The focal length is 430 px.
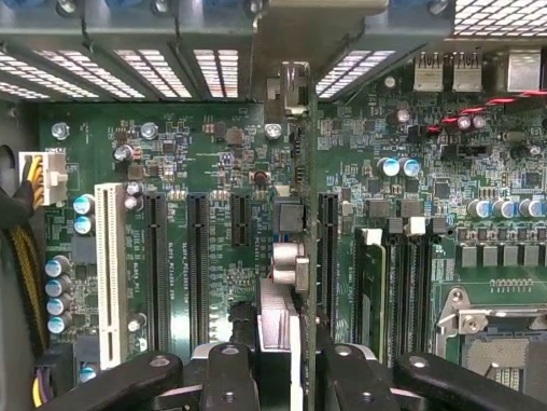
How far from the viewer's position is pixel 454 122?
198mm

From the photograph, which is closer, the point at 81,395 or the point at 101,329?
the point at 81,395

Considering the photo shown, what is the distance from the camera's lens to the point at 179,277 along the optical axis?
0.206 meters

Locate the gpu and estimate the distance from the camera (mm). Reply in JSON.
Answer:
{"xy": [310, 222], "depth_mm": 119}

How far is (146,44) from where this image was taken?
0.100 m

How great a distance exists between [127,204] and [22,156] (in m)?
0.047

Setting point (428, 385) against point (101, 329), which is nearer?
point (428, 385)

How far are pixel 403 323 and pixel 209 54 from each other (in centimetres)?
16.4

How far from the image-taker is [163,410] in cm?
9.6

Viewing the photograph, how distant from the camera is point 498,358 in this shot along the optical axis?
22.1cm

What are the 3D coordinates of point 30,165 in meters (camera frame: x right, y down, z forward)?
(-0.100, -0.016, 0.169)

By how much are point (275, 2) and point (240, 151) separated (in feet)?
0.394

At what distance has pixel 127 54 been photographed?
0.109 m

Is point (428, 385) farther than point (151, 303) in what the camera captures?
No

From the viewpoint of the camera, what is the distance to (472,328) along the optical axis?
0.215m

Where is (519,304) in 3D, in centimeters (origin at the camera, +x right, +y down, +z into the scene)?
(12.5, 5.0, 22.1)

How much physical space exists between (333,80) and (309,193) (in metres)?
0.051

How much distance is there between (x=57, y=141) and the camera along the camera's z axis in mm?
195
